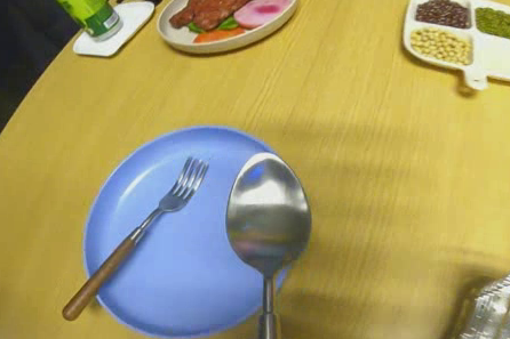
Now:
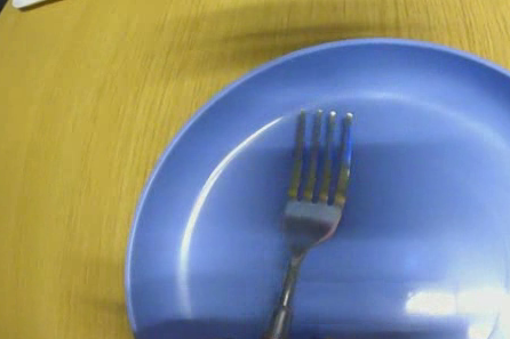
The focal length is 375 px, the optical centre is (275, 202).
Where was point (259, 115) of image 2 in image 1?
[164, 156]
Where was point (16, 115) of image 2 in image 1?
[56, 129]
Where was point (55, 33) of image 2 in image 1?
[91, 83]
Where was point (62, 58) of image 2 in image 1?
[92, 102]
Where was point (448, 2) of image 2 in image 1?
[286, 108]
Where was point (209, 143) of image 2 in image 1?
[139, 164]
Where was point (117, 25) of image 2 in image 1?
[126, 92]
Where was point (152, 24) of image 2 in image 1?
[143, 97]
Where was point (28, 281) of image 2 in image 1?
[33, 219]
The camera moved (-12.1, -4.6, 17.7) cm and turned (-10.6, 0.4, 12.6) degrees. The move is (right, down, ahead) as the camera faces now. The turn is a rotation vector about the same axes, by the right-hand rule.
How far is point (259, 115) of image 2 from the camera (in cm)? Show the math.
Match in image 1: (164, 156)
Lens distortion: too large to triangulate
Estimated depth ≈ 16.6 cm
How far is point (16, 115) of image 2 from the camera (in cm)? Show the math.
Match in image 1: (56, 129)
Lens distortion: too large to triangulate
Estimated depth ≈ 25.5 cm
